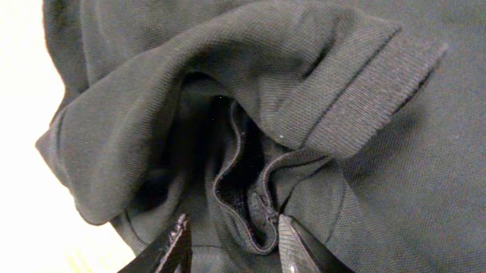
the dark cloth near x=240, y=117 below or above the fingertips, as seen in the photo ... Above
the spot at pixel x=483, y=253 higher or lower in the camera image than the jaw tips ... Lower
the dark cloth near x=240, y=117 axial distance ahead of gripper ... 0.030 m
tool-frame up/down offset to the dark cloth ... Up by 0.033 m
